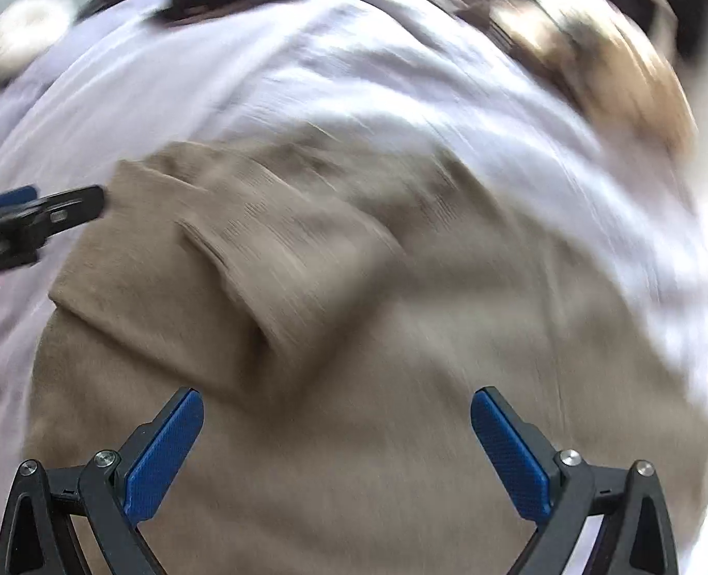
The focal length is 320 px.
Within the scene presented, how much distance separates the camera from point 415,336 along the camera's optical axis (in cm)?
19.6

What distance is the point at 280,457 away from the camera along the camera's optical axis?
0.536 feet

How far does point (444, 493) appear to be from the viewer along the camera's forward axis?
159mm

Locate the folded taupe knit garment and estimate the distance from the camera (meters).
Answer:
(344,309), 0.196 meters

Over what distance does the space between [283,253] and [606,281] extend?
253 millimetres

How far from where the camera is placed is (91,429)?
0.15 metres

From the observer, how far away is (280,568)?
13.2 centimetres

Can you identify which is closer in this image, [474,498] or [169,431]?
[169,431]

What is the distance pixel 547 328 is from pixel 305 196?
0.20m

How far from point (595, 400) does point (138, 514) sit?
268 mm

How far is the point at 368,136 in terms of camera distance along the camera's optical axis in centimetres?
24.9

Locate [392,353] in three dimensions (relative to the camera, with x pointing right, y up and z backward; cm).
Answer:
(2.4, -4.0, -19.2)

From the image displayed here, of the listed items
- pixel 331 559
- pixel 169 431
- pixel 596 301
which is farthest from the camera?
pixel 596 301

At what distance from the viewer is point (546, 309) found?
20.1 centimetres

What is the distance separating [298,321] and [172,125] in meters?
0.26

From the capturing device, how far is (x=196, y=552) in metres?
0.13

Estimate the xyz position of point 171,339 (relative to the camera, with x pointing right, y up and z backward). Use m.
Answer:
(-0.120, -0.033, -0.184)

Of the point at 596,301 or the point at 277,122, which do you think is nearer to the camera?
the point at 596,301
